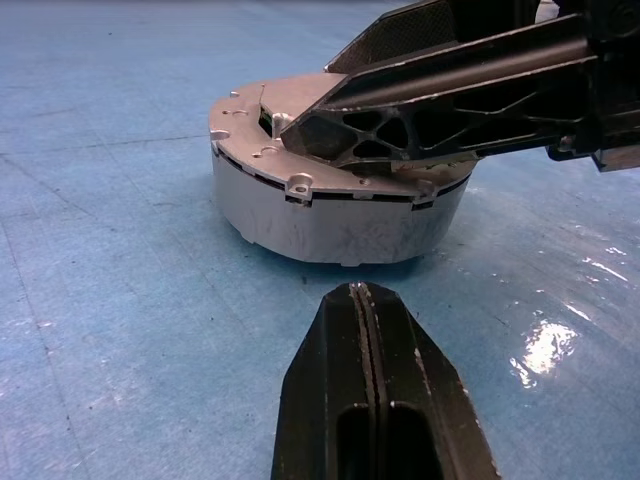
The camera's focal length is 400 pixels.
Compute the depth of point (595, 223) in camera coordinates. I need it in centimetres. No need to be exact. 19 centimetres
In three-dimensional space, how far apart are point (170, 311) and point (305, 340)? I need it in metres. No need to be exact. 0.05 metres
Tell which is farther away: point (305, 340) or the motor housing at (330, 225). the motor housing at (330, 225)
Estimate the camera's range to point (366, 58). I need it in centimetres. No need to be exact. 14 centimetres
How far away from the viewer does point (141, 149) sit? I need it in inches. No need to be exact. 7 inches
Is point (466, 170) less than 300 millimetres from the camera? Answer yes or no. yes
